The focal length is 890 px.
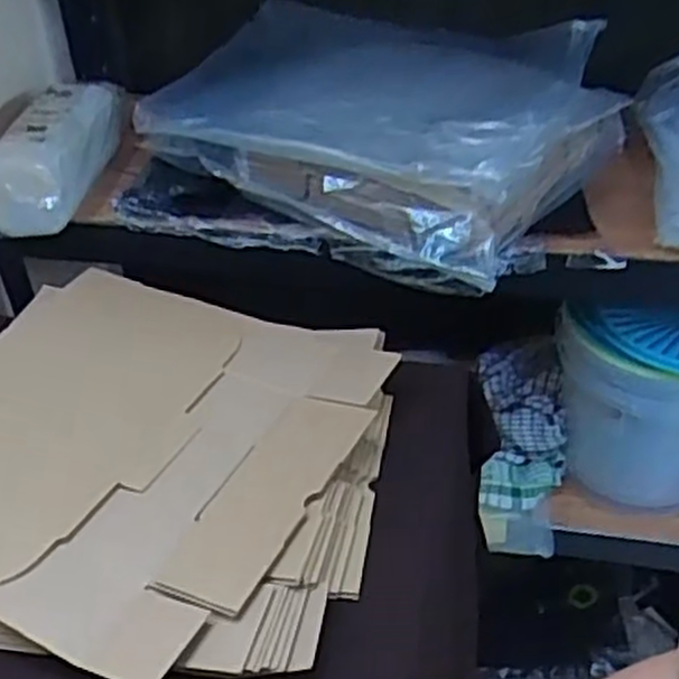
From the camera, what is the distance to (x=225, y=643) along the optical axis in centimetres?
54.3

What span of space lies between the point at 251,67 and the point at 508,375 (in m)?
0.473

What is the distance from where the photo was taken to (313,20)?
38.31 inches

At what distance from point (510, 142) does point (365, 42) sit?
281 mm

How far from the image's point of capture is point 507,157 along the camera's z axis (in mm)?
765

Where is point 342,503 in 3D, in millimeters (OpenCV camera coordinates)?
(2, 121, 647)

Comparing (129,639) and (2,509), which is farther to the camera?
(2,509)

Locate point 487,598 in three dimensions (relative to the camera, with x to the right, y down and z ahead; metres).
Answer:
(0.223, 0.390, 1.327)

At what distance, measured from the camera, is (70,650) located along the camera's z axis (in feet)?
1.792

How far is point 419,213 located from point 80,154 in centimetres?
35.6

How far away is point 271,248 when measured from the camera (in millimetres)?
847

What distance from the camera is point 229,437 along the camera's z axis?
69.6 centimetres

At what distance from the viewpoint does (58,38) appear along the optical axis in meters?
1.032

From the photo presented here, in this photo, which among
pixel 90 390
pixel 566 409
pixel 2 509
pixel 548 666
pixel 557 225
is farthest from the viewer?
pixel 548 666

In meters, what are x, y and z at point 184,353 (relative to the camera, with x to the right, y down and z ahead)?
(-0.136, 0.012, 0.771)

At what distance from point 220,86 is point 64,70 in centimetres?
25.4

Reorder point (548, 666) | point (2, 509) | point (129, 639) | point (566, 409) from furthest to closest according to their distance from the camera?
point (548, 666), point (566, 409), point (2, 509), point (129, 639)

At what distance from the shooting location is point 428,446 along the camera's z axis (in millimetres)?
823

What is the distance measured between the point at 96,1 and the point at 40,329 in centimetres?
45.1

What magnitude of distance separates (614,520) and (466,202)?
474mm

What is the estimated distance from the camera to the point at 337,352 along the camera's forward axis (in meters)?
0.773

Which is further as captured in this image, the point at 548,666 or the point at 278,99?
the point at 548,666

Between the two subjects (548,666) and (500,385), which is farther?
(548,666)
